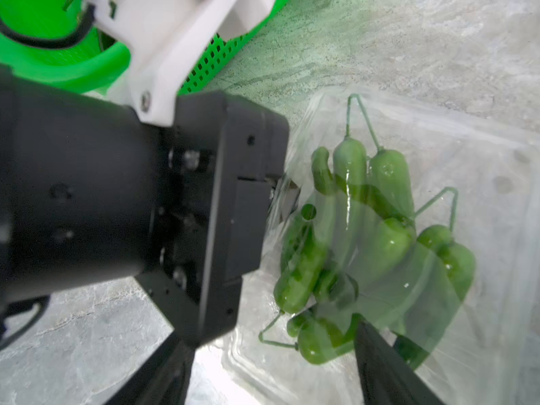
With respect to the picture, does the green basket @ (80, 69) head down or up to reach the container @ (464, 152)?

Down.

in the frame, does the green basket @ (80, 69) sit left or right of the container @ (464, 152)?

Left.

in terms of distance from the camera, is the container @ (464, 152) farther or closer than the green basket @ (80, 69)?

Farther.

